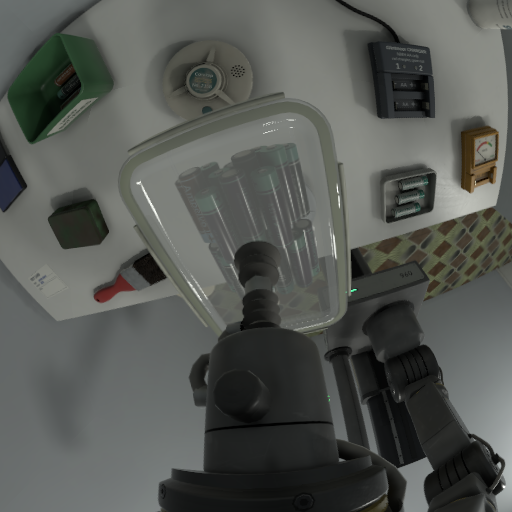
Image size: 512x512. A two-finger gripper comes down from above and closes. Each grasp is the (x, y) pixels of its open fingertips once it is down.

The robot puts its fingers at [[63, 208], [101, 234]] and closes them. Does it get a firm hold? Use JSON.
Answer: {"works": false, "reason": "too_narrow"}

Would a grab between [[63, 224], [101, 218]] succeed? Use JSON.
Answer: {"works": false, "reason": "too_narrow"}

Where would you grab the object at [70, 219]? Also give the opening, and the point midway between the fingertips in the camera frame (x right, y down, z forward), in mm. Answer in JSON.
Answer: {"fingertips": [[88, 193], [106, 242]], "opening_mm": 88, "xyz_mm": [-243, -57, 305]}

